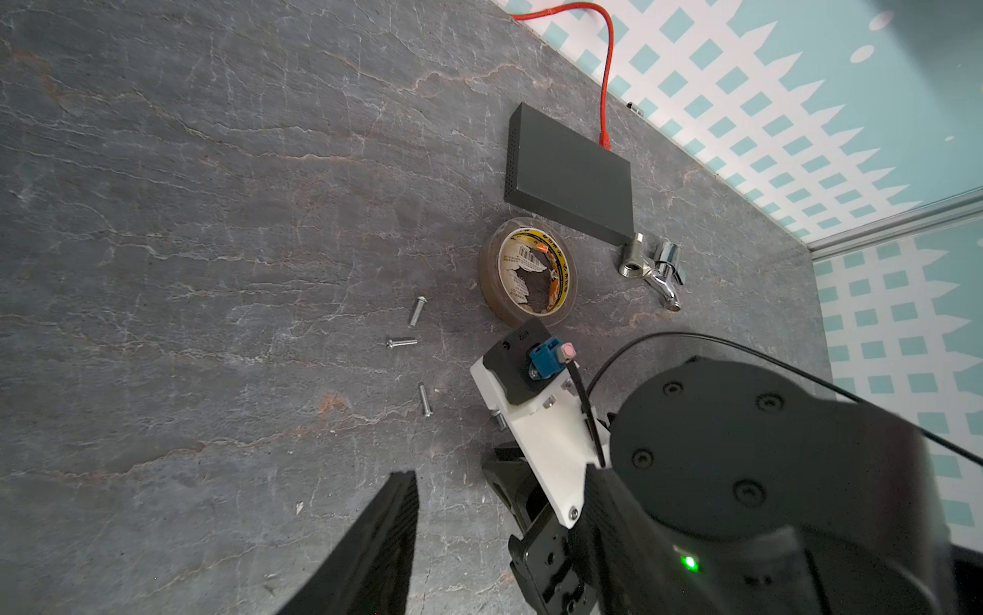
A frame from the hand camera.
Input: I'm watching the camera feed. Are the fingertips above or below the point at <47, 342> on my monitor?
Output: below
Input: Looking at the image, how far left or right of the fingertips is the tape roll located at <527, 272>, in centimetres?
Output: right: 3 centimetres
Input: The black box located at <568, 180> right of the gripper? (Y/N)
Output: Y
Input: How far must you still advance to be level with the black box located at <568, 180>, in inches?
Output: roughly 12 inches
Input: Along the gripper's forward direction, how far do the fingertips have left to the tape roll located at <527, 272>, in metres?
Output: roughly 0.25 metres
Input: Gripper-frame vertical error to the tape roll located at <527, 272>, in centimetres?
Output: down: 4 centimetres
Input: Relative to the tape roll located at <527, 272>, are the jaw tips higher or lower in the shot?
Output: lower
